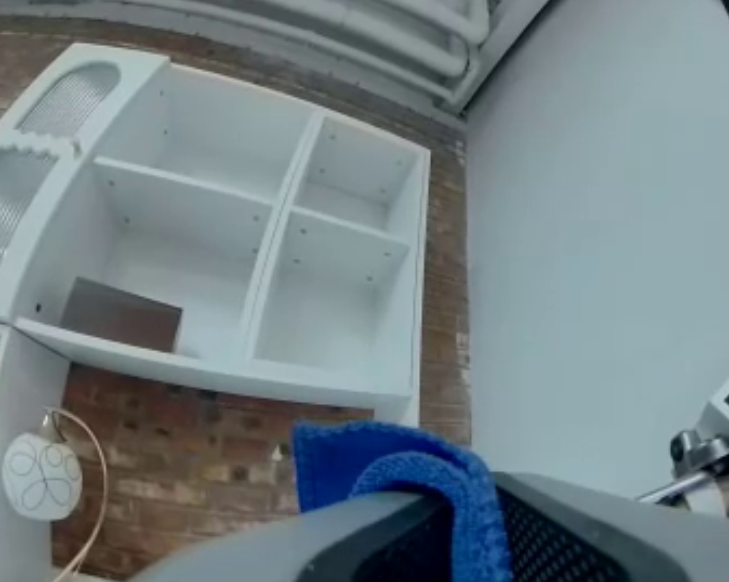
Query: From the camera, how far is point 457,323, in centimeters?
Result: 103.8 cm.
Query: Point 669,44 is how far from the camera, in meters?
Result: 0.474 m.
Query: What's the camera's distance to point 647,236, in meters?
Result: 0.484 m.
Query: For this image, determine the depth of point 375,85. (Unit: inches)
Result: 56.1 in.
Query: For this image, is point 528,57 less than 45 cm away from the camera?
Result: No.
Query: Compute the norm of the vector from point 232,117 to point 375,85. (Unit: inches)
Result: 33.4 in.
